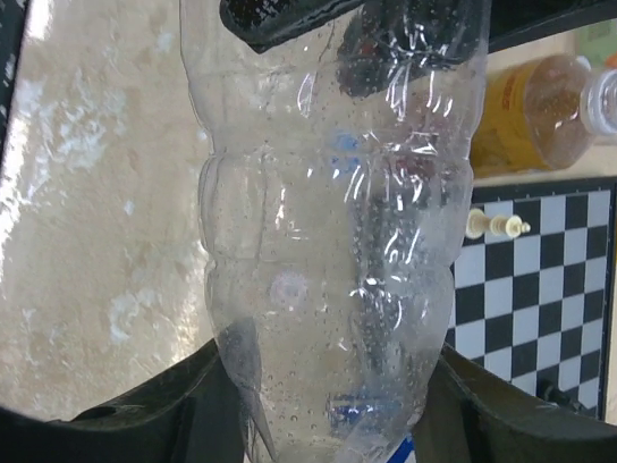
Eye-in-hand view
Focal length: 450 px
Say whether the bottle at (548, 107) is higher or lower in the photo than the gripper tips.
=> higher
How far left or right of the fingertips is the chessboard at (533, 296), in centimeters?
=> 19.9 centimeters right
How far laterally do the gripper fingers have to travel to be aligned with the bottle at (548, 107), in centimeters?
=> 11.7 centimeters right
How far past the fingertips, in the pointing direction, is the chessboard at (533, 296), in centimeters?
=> 18.5 centimeters
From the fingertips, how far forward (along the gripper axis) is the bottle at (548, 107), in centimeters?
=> 14.1 centimeters
